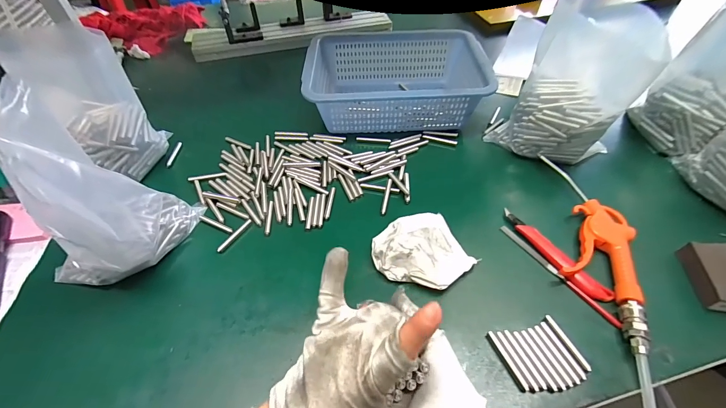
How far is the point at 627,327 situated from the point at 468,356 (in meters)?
0.165

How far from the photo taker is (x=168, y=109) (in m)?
0.806

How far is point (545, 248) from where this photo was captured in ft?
1.348

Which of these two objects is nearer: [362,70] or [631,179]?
[631,179]

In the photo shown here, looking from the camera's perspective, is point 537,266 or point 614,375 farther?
point 537,266

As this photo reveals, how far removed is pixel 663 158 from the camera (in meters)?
0.535

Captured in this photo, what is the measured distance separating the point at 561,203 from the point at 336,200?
1.092 ft

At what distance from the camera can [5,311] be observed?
1.304 feet

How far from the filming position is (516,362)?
32.9 centimetres

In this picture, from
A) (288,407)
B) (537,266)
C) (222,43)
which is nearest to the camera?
(288,407)

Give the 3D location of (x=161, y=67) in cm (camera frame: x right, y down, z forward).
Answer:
(-51.7, -35.2, 85.4)

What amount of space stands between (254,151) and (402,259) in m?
0.331

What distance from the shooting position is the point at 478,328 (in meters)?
0.355

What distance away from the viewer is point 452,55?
66.7 centimetres

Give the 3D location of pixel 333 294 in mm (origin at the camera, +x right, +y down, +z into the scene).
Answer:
(-23, 71, 261)

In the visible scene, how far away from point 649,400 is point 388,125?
0.488 metres

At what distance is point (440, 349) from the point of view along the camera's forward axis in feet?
0.849

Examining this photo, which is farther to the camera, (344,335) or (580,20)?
(580,20)

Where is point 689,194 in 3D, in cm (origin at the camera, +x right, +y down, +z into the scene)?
(48.0, -1.4, 48.9)

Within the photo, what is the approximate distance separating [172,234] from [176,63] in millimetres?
623

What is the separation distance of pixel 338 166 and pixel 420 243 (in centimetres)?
19.9

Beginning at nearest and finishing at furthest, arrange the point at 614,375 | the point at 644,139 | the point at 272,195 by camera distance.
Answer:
the point at 614,375 → the point at 272,195 → the point at 644,139

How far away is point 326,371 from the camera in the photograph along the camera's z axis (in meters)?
0.227
